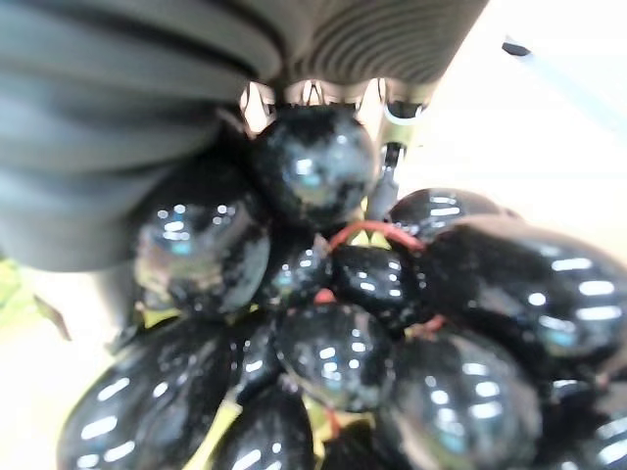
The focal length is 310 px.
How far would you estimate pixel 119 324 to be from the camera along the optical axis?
7.0cm

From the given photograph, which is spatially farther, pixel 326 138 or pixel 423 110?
pixel 423 110

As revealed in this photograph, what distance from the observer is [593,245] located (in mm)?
52

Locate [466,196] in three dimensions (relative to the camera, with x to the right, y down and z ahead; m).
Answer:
(0.041, -0.013, 0.076)

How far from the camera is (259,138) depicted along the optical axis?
6.4cm

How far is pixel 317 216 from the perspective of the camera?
0.065 meters

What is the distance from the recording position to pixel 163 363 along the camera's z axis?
5.6 cm

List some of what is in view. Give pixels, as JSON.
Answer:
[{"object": "black grapes", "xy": [333, 343]}]

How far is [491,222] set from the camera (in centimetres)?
6.2

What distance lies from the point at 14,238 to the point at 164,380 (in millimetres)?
55

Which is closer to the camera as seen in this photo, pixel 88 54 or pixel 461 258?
pixel 88 54

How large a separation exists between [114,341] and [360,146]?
0.232 ft

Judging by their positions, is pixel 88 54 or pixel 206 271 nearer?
pixel 88 54

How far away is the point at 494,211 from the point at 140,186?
7.7 cm

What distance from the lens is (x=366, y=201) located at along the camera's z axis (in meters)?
0.089

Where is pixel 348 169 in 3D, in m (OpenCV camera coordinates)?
(0.010, -0.016, 0.063)

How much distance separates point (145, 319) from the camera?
0.073m

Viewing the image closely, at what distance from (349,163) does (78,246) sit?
0.053 m
